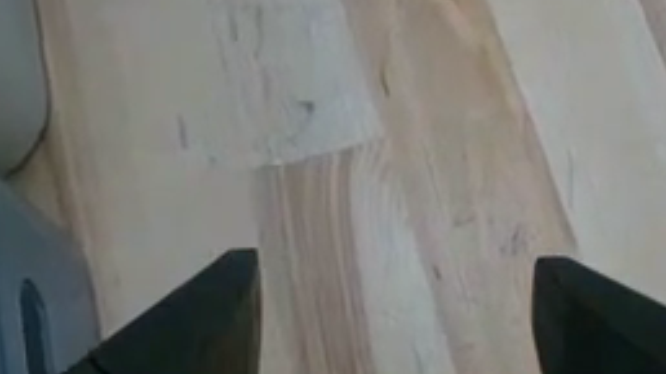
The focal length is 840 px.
Input: Work out how far the point at (362,352) is from the camera's viewpoint.
(A) 0.239 metres (B) 0.481 metres
Output: A
Input: Guess how far the point at (107,274) is from the lens.
(A) 0.053 metres (B) 0.251 metres (C) 0.025 metres (D) 0.116 metres
Output: B
Input: What distance is the point at (409,274) from the camera at?
(A) 0.116 metres (B) 0.168 metres (C) 0.243 metres (D) 0.350 metres
Output: C
Input: Quick check: how far is the point at (107,274) from the point at (354,254)?
(A) 0.074 metres (B) 0.117 metres (C) 0.186 metres (D) 0.293 metres
Output: A
Input: Range to the point at (357,125)?
(A) 0.254 metres (B) 0.516 metres
Output: A
Input: Depth reading at the point at (354,254)?
(A) 0.902 metres (B) 0.470 metres (C) 0.128 metres (D) 0.245 metres
Output: D
